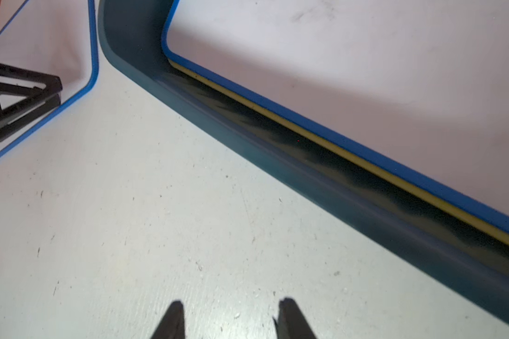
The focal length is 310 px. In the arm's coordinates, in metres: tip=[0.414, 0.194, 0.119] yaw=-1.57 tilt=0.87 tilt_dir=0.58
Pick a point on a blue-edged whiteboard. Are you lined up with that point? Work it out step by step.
Blue-edged whiteboard: pixel (448, 10)
Where the gripper would land, going straight down: (338, 270)
Offset right in the picture ≈ 0.069 m
Offset up in the picture ≈ 0.114 m
Picture right, in the arm's axes = (cos(yaw), sin(yaw)) = (cos(-1.57), sin(-1.57)) = (0.001, -1.000)
Picture up, in the arm's axes = (-sin(yaw), cos(yaw)) = (1.000, 0.001)
Move = offset right × picture right + offset up × picture up = 0.069 × (0.001, -1.000) + 0.114 × (1.000, 0.001) = (0.114, -0.069) m
Target = tip + move = (0.414, 0.194) + (0.114, -0.069) = (0.528, 0.125) m
Distance to move = √(0.114² + (-0.069)²) = 0.133 m
Lined up (within 0.02 m)? 0.133 ≥ 0.02, so no
